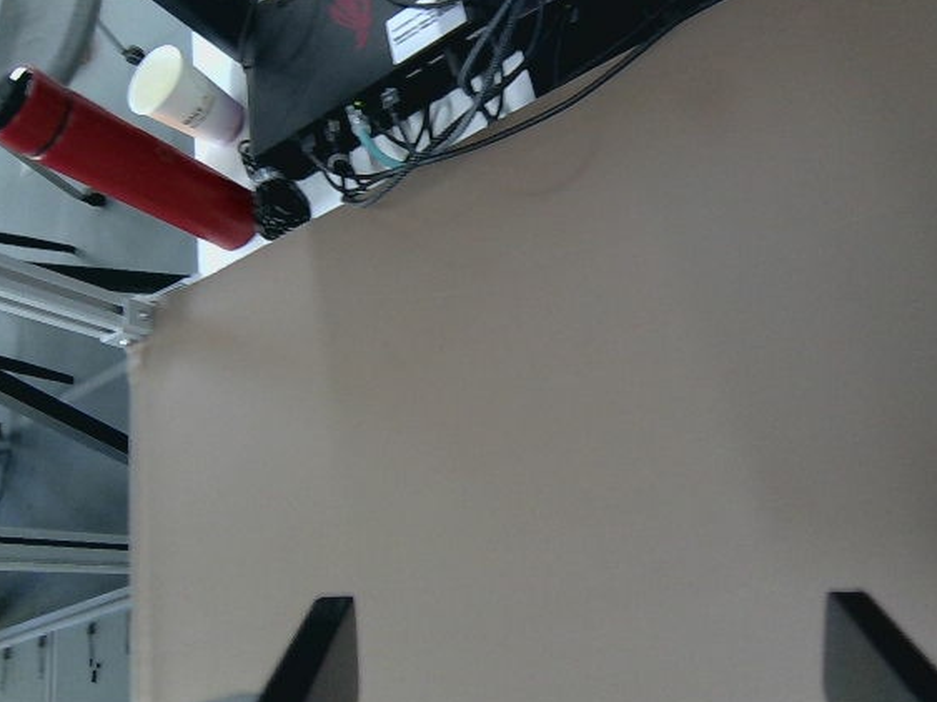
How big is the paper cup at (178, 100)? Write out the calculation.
Real size ≈ 11.8 cm
Endpoints: (138, 65), (225, 142)
Apparent size = √((225 - 138)² + (142 - 65)²) = 116 px
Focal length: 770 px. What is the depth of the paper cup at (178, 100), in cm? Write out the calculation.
Distance = focal length · real size / apparent size = 770 · 11.8 / 116 = 78.3 cm
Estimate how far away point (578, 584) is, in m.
0.427
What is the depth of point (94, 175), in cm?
67.7
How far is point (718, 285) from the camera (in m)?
0.436
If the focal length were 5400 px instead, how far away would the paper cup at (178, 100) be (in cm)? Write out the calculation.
Distance = focal length · real size / apparent size = 5400 · 11.8 / 116 = 549.3 cm
